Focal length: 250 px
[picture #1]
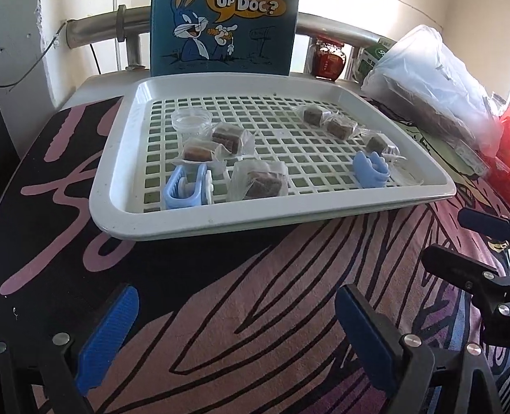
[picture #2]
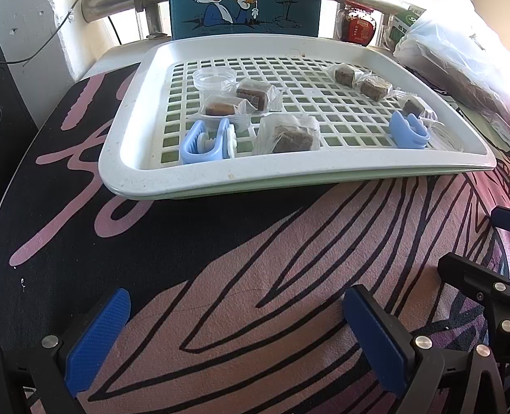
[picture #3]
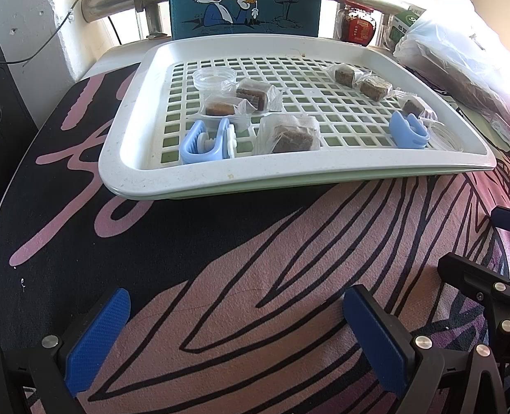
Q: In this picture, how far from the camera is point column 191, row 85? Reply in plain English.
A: Around 0.217 m.
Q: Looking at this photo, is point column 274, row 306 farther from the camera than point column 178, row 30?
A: Nope
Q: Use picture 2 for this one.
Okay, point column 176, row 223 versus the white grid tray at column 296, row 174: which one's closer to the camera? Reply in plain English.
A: The white grid tray at column 296, row 174 is closer.
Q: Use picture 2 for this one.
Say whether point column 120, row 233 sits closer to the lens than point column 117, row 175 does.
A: Nope
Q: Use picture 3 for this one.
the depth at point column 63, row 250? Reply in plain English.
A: It's about 0.116 m away.
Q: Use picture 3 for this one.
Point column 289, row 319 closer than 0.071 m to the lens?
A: Nope
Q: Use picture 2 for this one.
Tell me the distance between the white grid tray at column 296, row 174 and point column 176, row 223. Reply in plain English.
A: About 0.070 m, straight-line.
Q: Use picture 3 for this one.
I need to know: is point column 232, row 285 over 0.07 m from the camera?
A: Yep
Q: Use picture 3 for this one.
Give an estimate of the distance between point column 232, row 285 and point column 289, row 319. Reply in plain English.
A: Straight line: 0.032 m.
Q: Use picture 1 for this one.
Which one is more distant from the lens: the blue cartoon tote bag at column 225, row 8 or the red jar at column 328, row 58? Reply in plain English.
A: The red jar, I'd say.
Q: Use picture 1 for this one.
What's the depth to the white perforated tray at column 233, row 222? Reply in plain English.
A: Roughly 0.125 m.
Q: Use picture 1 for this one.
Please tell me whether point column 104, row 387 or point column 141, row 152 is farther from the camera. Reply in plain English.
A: Point column 141, row 152 is the more distant one.
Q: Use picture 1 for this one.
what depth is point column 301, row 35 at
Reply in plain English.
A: It's about 0.523 m away.
